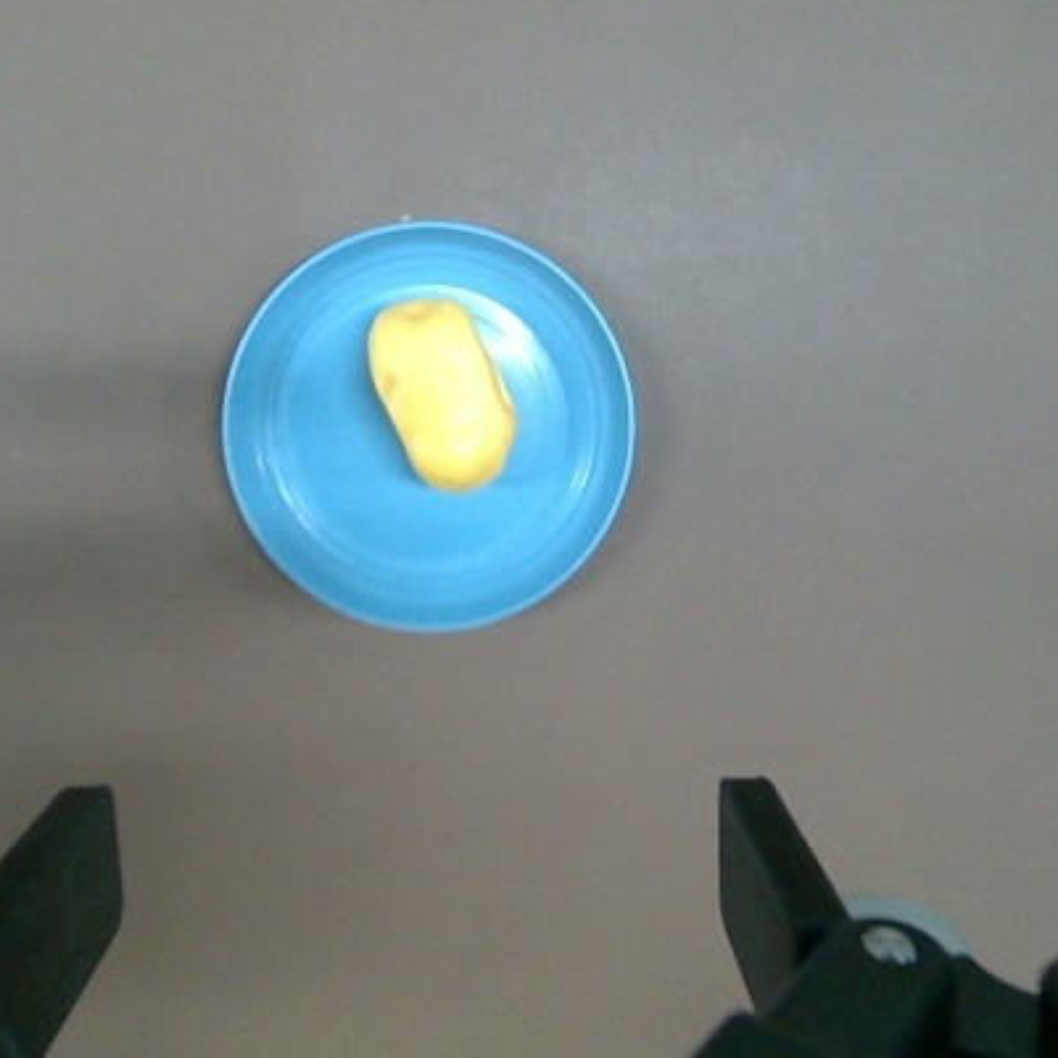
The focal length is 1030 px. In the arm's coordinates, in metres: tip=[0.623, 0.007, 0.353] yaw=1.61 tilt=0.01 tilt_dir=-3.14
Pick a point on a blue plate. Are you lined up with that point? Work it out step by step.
Blue plate: at (407, 555)
Going straight down, the gripper lands at: (457, 482)
Error right in the picture ≈ -0.026 m
Error up in the picture ≈ -0.040 m
Picture right, in the arm's axes = (cos(yaw), sin(yaw)) = (cos(1.61), sin(1.61)) = (-0.039, 0.999)
Picture up, in the arm's axes = (-sin(yaw), cos(yaw)) = (-0.999, -0.039)
Move = error right * picture right + error up * picture up = -0.026 * (-0.039, 0.999) + (-0.040) * (-0.999, -0.039) = (0.041, -0.024) m
Target = tip + move = (0.623, 0.007) + (0.041, -0.024) = (0.664, -0.017) m
Length of the move = sqrt(0.041^2 + (-0.024)^2) = 0.048 m
Lined up (within 0.02 m)? 0.048 >= 0.02, so no
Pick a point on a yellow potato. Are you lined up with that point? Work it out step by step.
Yellow potato: at (441, 391)
Going straight down, the gripper lands at: (457, 482)
Error right in the picture ≈ -0.006 m
Error up in the picture ≈ 0.044 m
Picture right, in the arm's axes = (cos(yaw), sin(yaw)) = (cos(1.61), sin(1.61)) = (-0.039, 0.999)
Picture up, in the arm's axes = (-sin(yaw), cos(yaw)) = (-0.999, -0.039)
Move = error right * picture right + error up * picture up = -0.006 * (-0.039, 0.999) + 0.044 * (-0.999, -0.039) = (-0.044, -0.008) m
Target = tip + move = (0.623, 0.007) + (-0.044, -0.008) = (0.579, -0.001) m
Length of the move = sqrt((-0.044)^2 + (-0.008)^2) = 0.045 m
Lined up (within 0.02 m)? 0.045 >= 0.02, so no
